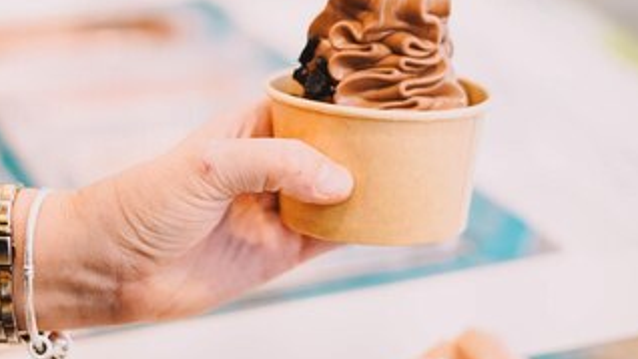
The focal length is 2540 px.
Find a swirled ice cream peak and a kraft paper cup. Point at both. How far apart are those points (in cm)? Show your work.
Swirled ice cream peak: pixel (388, 19), depth: about 99.0 cm
Kraft paper cup: pixel (384, 167), depth: about 98.0 cm
Offset in the image plane: about 5.8 cm
Depth offset = 99.0 - 98.0 = 1.0 cm
Straight-line distance = sqrt(offset in the image plane^2 + depth offset^2) = sqrt(5.8^2 + 1.0^2) = 5.9 cm
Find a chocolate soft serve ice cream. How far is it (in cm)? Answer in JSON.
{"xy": [384, 93], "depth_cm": 98.2}
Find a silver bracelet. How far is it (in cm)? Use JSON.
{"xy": [33, 331], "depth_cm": 106.6}
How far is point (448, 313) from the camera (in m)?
1.289
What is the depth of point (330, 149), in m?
0.992
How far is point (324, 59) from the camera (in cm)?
100.3
